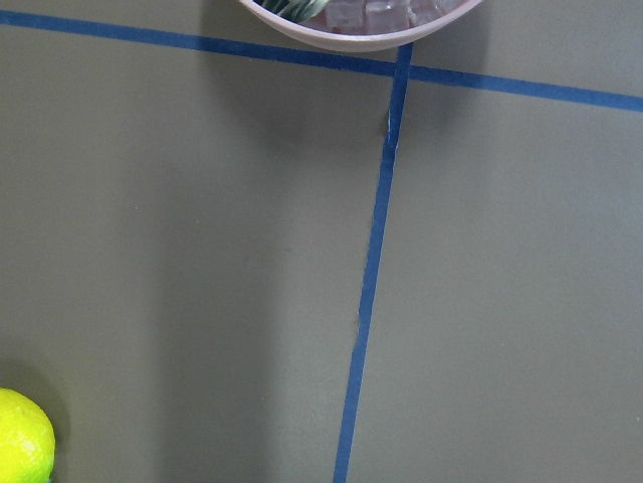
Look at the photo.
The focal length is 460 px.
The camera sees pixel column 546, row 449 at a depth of 35.3 cm.
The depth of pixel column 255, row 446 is 35.7 cm.
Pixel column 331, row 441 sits 35.6 cm from the camera.
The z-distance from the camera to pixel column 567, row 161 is 33.6 cm.
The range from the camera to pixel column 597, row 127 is 33.4 cm.
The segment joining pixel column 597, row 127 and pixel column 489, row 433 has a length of 23.9 cm.
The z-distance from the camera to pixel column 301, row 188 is 34.1 cm.
